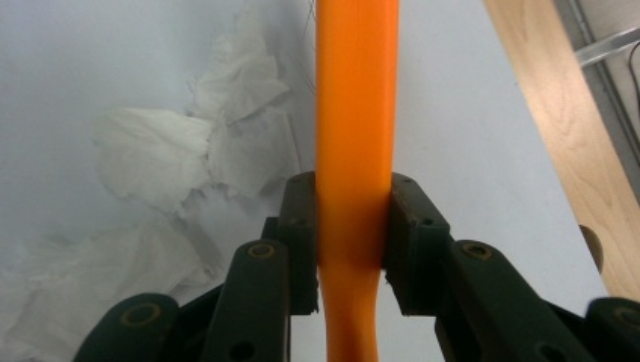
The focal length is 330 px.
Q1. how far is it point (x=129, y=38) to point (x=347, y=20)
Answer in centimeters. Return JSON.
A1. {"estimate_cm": 11.5}

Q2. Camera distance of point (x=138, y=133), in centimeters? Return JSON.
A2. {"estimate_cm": 14.4}

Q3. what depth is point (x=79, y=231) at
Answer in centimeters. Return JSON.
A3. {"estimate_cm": 13.5}

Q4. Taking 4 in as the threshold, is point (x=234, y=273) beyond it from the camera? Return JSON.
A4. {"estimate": false}

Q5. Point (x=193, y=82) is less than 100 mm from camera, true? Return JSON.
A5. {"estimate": false}

